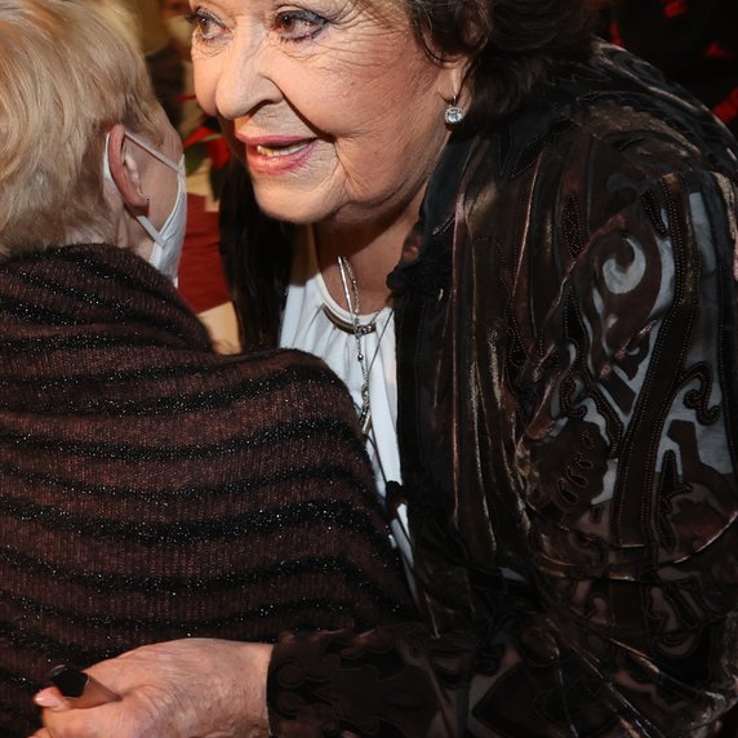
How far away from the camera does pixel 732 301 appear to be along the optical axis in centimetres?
104

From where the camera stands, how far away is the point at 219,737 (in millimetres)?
1152

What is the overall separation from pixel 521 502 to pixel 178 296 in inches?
16.7

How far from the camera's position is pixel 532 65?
123 cm

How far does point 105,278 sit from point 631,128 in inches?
20.9

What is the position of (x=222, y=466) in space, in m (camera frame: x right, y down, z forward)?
(-0.14, 0.09, 1.17)

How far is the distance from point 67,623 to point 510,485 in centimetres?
44

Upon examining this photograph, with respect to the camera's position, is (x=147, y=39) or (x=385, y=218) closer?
(x=385, y=218)

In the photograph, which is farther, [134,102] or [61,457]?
[134,102]

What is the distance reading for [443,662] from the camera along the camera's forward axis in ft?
3.78

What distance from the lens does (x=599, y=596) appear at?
1101mm

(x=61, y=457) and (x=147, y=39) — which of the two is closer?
(x=61, y=457)

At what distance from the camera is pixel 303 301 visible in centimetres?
171

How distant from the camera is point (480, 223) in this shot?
1.20 m

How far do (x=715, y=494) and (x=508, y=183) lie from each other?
340mm

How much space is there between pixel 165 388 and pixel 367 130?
1.07 ft

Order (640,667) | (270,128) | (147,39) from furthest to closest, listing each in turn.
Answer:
1. (147,39)
2. (270,128)
3. (640,667)

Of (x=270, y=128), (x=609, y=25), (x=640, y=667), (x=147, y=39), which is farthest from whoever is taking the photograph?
(x=147, y=39)

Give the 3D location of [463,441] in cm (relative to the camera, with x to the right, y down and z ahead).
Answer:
(9, 7, 123)

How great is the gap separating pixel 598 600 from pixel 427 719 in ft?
0.60

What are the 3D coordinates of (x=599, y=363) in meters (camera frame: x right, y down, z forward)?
(0.19, -0.01, 1.05)

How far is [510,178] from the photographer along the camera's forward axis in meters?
1.19

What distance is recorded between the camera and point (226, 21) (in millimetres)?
1262
